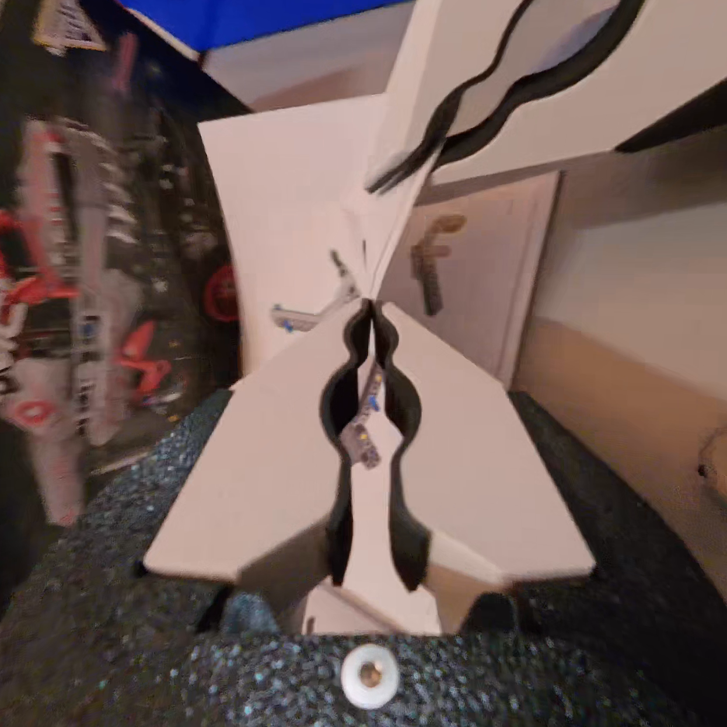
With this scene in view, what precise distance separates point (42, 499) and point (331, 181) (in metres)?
0.162

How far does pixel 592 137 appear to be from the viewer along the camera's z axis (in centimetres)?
10.8

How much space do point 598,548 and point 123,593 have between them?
0.065 meters

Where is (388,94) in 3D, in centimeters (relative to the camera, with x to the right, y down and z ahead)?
(0.7, -7.0, 12.0)

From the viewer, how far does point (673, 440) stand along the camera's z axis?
0.146 m

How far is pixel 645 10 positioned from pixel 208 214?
19.4 centimetres

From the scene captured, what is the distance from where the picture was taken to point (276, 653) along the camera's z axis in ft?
0.173

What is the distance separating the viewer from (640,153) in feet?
0.544

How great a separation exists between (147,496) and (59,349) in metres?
0.138

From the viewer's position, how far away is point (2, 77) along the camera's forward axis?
16.4 centimetres

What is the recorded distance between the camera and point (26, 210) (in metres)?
0.172

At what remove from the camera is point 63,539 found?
7.0 cm

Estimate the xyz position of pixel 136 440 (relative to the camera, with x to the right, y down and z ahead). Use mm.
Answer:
(-99, 33, 211)

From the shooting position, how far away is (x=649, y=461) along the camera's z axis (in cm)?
14.9

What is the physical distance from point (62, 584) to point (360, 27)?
30.0 centimetres

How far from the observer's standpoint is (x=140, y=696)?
50 millimetres

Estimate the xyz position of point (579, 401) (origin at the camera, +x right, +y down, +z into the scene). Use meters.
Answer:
(0.077, 0.013, 0.164)

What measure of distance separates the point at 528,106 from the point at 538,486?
0.086 meters
